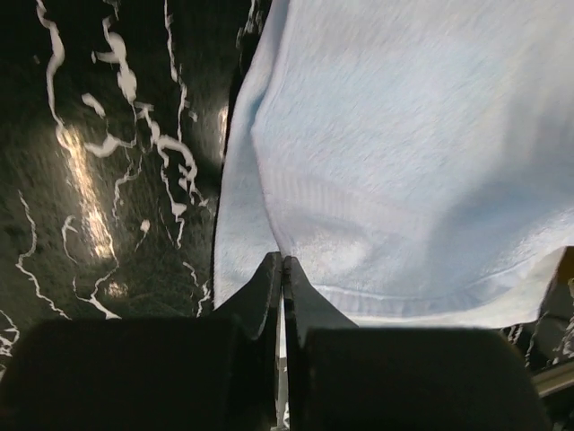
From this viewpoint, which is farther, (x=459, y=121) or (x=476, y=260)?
(x=476, y=260)

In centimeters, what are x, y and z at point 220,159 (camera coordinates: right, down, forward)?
(-3.9, -3.4, 20.0)

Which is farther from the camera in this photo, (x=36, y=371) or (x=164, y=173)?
(x=164, y=173)

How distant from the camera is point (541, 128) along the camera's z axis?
268 mm

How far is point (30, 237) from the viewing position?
0.601ft

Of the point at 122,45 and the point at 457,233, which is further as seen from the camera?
the point at 457,233

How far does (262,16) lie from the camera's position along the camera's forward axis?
181mm

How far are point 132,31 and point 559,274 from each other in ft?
1.361

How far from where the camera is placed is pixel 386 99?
215mm

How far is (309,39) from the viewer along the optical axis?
187mm

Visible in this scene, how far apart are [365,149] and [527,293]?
0.797 ft

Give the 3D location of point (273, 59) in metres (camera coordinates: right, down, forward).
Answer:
(-0.008, -0.085, 0.185)

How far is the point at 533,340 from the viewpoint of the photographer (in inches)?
14.71

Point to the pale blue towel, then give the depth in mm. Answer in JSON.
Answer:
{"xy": [404, 162], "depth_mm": 240}

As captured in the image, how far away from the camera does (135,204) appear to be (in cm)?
19.4

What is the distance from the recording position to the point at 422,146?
23.9 centimetres

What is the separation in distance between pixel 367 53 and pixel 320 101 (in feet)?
0.125

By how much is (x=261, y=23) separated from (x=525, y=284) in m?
0.325
